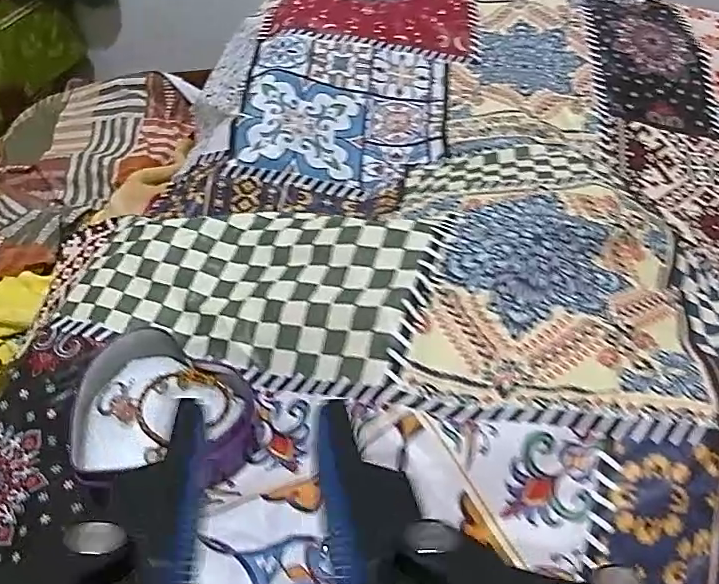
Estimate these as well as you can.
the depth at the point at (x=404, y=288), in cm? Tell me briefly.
Looking through the camera, the point at (x=404, y=288) is about 33.8 cm away.
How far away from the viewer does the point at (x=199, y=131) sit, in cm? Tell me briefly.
The point at (x=199, y=131) sits 65.6 cm from the camera.
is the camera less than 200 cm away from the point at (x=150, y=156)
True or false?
true
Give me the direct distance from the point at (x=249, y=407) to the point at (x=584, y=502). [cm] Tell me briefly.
Going straight from the point at (x=249, y=407) to the point at (x=584, y=502) covers 17.2 cm.
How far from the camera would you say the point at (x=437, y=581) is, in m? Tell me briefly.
The point at (x=437, y=581) sits 0.073 m from the camera.
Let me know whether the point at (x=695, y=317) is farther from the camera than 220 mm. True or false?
true
